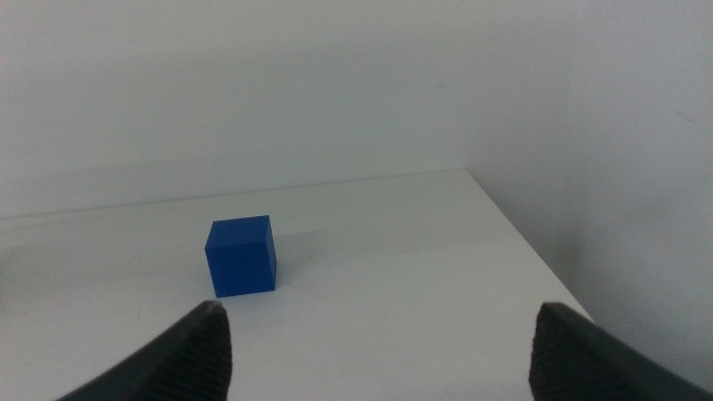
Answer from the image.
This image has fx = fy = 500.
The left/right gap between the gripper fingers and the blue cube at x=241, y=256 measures 105mm to the left.
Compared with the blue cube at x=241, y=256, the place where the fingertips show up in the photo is lower.
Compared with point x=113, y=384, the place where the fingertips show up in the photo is higher.
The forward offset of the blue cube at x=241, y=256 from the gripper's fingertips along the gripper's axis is 288mm.
